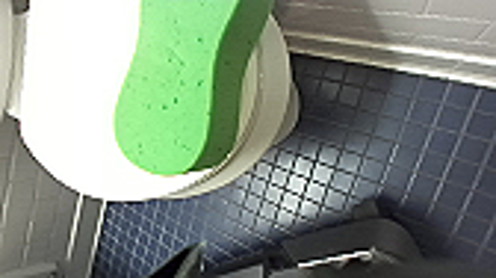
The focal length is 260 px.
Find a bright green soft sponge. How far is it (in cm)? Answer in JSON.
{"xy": [178, 107], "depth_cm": 23.0}
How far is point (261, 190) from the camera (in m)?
0.75
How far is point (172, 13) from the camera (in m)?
0.22
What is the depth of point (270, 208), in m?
0.74
